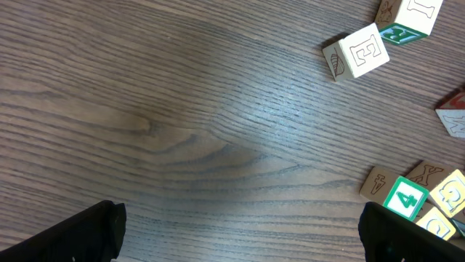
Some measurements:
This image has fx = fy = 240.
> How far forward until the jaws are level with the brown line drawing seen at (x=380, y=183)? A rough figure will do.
3 inches
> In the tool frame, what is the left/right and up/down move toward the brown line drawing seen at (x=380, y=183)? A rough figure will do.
right: 5 inches and down: 2 inches
